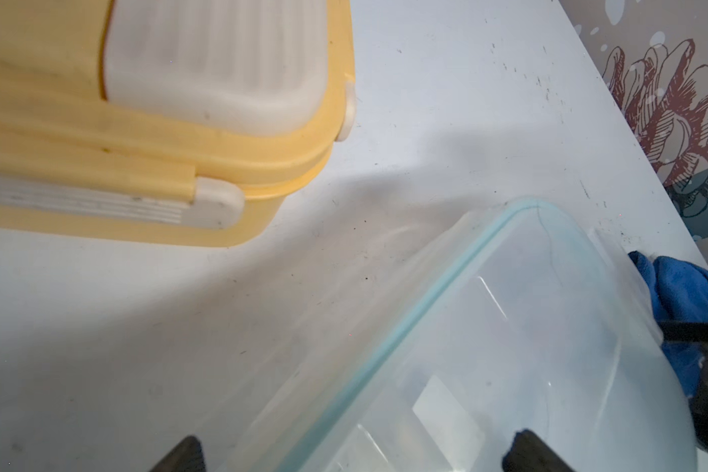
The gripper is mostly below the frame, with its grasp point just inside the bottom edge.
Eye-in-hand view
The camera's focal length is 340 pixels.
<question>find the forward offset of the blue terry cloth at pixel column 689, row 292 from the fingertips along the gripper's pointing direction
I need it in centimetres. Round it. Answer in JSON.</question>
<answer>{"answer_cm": 21}</answer>
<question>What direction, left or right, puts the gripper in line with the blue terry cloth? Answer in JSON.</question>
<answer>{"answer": "right"}</answer>
